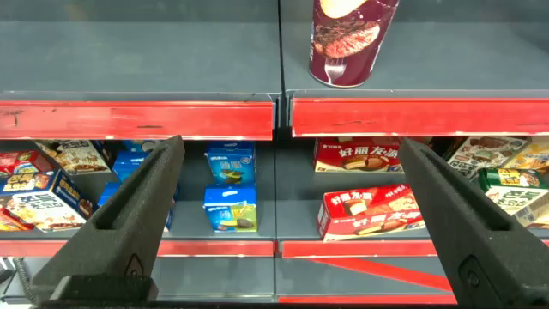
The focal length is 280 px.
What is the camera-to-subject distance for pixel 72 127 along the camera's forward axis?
279mm

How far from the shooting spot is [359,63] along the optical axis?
253mm

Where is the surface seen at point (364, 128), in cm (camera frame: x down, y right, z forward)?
(-2.7, 9.0, 27.7)

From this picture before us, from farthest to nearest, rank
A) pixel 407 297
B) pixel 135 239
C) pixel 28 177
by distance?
pixel 407 297 → pixel 28 177 → pixel 135 239

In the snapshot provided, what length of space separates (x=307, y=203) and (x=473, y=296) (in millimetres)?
556

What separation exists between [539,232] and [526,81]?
489mm

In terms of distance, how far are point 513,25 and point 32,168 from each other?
33.92 inches

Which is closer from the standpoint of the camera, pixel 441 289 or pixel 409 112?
pixel 409 112

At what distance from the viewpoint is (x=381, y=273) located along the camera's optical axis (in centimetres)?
85.7

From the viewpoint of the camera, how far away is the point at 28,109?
27.2 centimetres

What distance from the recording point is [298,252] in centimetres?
59.9

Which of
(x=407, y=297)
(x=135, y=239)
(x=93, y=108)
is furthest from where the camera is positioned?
(x=407, y=297)

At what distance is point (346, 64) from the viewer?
25.3cm

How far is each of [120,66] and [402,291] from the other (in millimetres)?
934

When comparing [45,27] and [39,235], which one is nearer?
[45,27]

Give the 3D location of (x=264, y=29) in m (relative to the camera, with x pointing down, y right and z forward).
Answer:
(-0.153, -0.010, 0.340)

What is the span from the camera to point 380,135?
281 millimetres

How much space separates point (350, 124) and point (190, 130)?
0.524ft

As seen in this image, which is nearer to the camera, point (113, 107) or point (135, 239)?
point (135, 239)

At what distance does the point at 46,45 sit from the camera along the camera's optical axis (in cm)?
32.8

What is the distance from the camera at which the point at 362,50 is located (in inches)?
9.52

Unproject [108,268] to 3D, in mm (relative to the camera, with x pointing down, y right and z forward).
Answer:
(27, -39, 66)

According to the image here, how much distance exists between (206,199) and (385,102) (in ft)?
1.161
